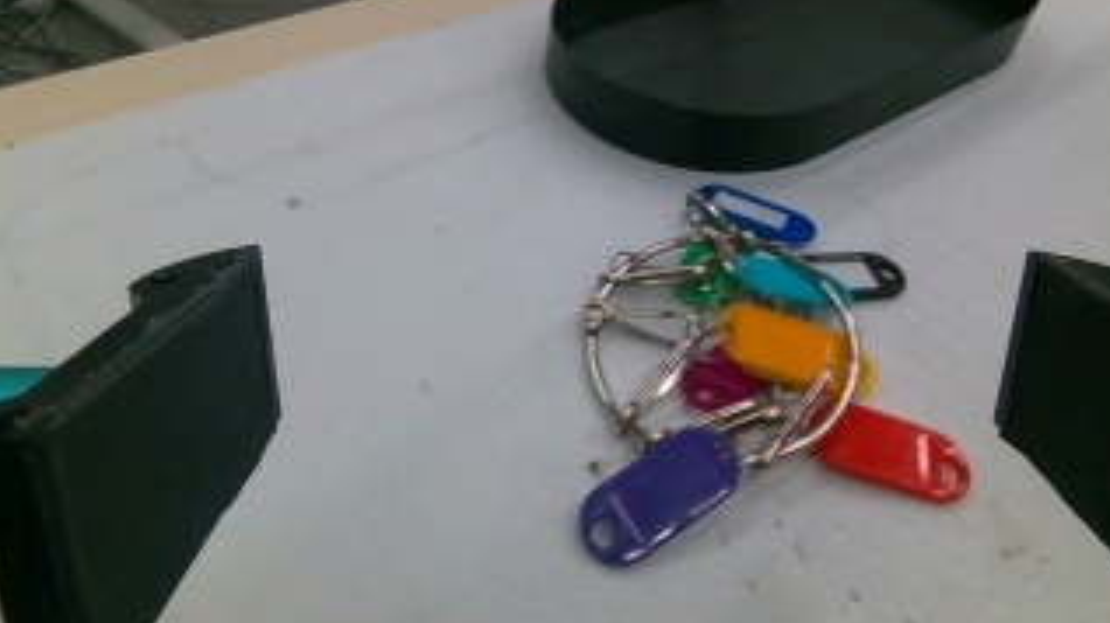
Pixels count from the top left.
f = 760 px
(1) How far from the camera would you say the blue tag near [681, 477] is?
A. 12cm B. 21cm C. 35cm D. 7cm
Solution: B. 21cm
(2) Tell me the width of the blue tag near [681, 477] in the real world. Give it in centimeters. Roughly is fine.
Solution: 2cm
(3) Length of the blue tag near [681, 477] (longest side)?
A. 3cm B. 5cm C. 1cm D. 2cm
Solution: B. 5cm
